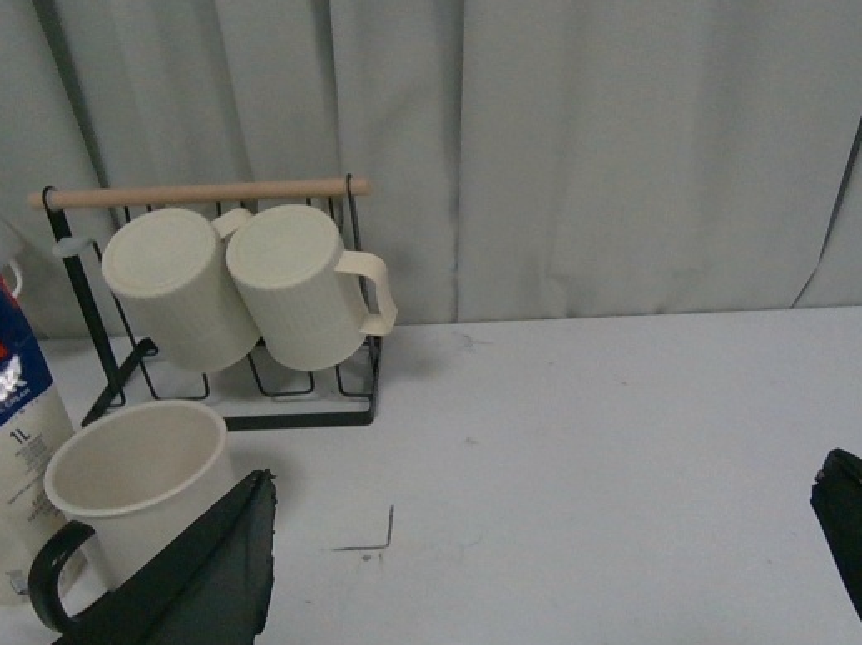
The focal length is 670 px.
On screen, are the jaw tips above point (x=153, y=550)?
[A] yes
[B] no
[A]
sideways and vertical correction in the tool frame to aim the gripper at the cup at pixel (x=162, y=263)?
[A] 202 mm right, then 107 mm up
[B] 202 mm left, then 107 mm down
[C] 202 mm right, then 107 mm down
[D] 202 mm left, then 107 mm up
[B]
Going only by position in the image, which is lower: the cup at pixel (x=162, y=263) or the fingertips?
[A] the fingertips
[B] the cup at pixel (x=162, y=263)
[A]
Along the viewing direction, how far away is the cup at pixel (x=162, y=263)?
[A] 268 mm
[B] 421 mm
[B]
